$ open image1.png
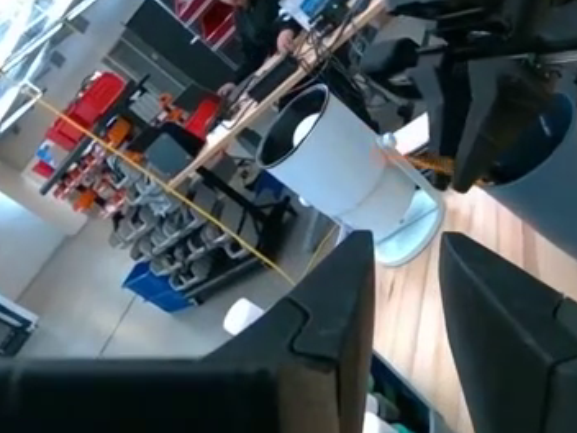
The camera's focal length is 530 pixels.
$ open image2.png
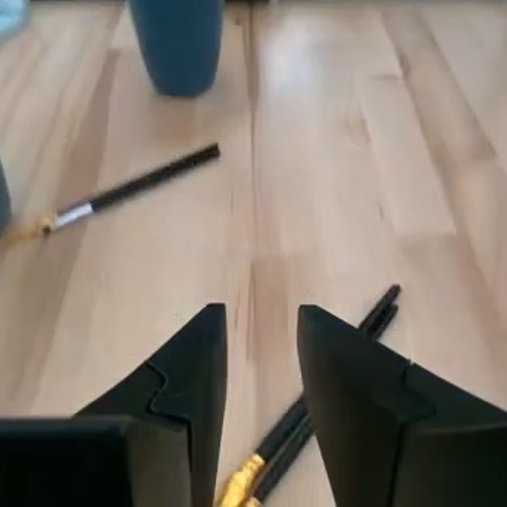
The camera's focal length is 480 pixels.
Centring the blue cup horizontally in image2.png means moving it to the right.
